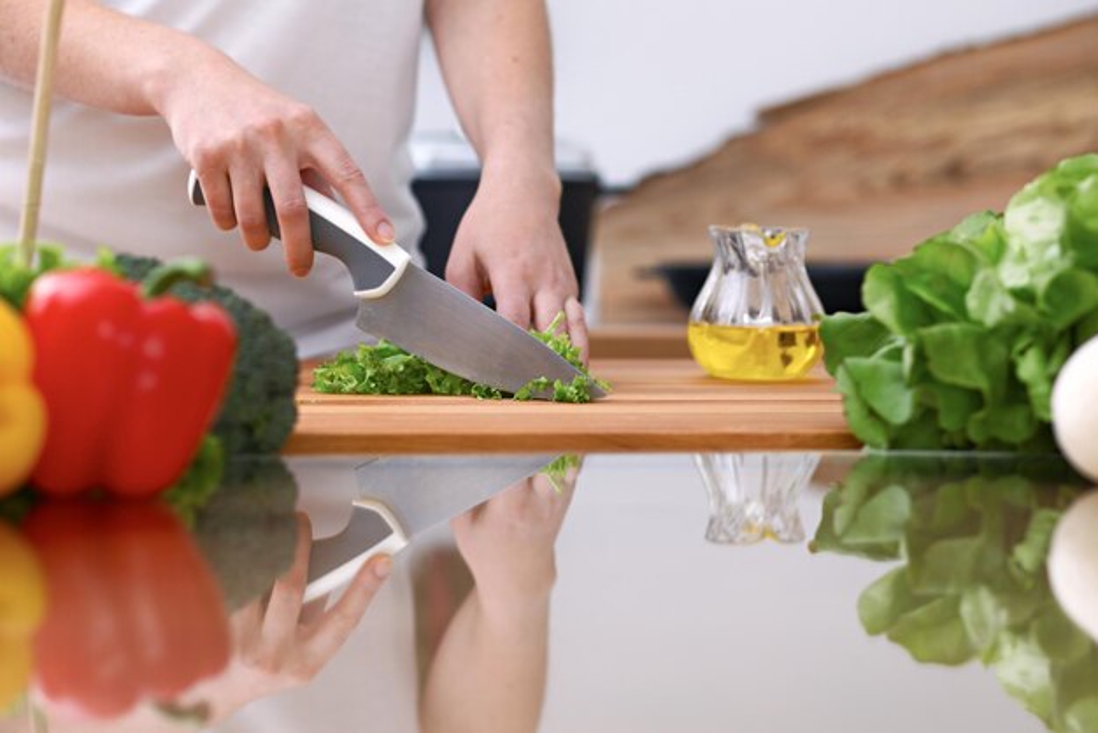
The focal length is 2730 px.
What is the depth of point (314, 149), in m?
1.685
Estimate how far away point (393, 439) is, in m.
1.497
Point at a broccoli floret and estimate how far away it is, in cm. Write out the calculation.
Location: (251, 369)
Endpoints: (155, 258), (286, 437)
Size in the image = √((286 - 155)² + (437 - 258)²) = 222 px
Actual size ≈ 11.5 cm
Depth = focal length × actual size / size in the image = 2730 × 11.5 / 222 = 141.4 cm
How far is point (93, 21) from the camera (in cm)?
175.9
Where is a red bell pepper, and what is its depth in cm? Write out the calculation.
Location: (123, 379)
Endpoints: (113, 491), (132, 284)
Size in the image = √((132 - 113)² + (491 - 284)²) = 208 px
Actual size ≈ 9.6 cm
Depth = focal length × actual size / size in the image = 2730 × 9.6 / 208 = 126.0 cm
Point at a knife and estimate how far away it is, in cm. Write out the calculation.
Location: (423, 307)
Endpoints: (192, 170), (602, 395)
Size in the image = √((602 - 192)² + (395 - 170)²) = 468 px
Actual size ≈ 28.6 cm
Depth = focal length × actual size / size in the image = 2730 × 28.6 / 468 = 166.8 cm
